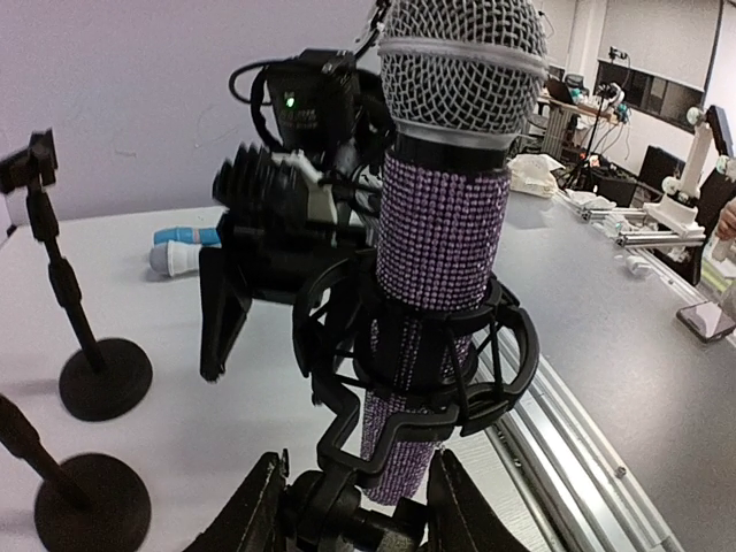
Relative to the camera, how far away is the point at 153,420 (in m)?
0.322

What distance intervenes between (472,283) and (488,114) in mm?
52

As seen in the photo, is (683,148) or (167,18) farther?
(683,148)

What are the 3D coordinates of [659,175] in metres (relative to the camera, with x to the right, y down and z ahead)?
(3.597, -1.118, 3.606)

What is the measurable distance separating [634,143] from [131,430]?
5.647 metres

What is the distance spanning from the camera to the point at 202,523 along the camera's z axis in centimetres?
24.8

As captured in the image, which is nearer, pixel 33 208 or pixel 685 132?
pixel 33 208

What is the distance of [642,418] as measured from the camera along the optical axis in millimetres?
345

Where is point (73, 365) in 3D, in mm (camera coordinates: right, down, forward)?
(-306, 103, 337)

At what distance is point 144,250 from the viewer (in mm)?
563

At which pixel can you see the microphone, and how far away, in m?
(443, 230), 0.112 m

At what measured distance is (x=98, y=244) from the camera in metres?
0.567

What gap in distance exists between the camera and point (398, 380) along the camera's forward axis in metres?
0.129

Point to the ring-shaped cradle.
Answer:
(506, 345)

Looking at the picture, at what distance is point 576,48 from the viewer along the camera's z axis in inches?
191.00

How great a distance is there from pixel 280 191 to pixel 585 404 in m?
0.397

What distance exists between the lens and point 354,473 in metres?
0.083

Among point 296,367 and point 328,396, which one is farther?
point 296,367

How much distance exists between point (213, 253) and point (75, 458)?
242 mm
